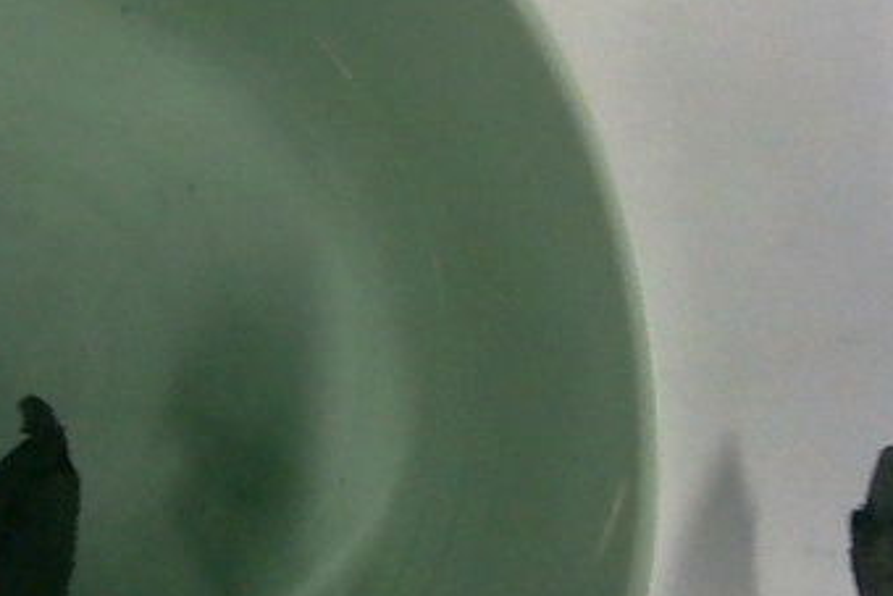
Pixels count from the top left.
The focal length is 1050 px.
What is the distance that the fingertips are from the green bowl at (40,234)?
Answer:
5.2 cm
